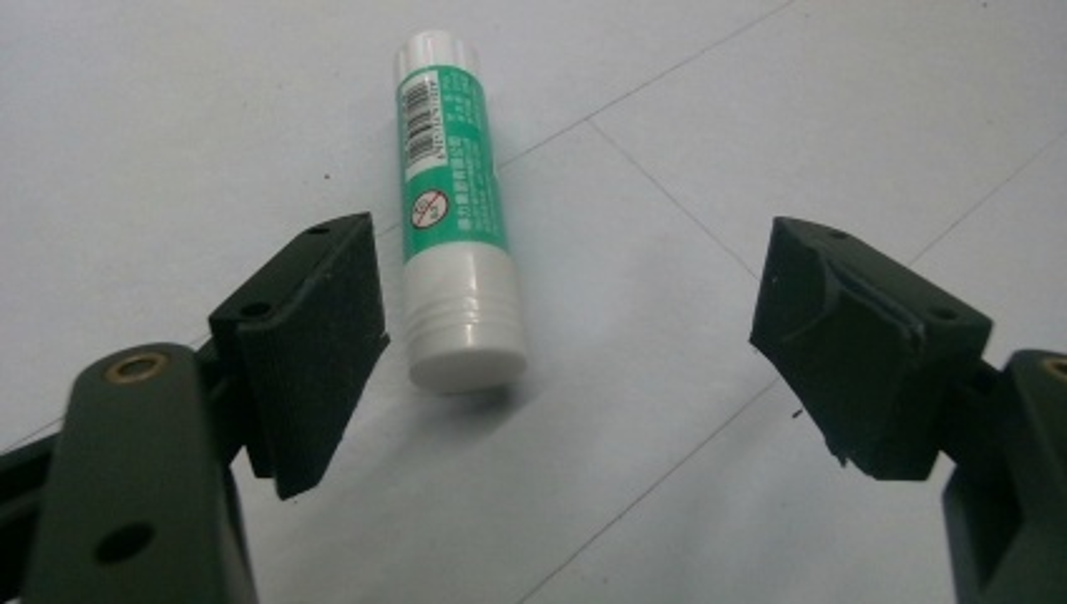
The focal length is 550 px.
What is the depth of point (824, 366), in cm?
8.7
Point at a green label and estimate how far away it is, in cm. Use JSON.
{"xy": [446, 147], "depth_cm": 12.9}
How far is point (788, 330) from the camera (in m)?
0.096
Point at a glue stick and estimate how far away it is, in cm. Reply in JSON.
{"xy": [461, 283], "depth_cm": 11.3}
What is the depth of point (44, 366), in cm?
12.9
